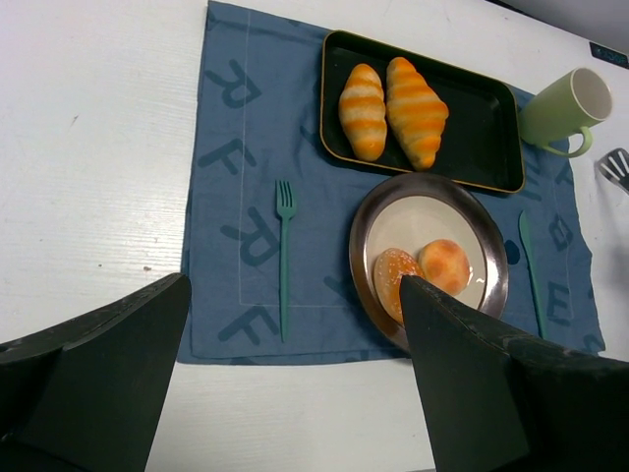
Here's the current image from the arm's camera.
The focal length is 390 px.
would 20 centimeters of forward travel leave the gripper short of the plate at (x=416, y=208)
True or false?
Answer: True
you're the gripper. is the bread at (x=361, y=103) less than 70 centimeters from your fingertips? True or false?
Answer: True
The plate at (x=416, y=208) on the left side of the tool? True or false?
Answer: False
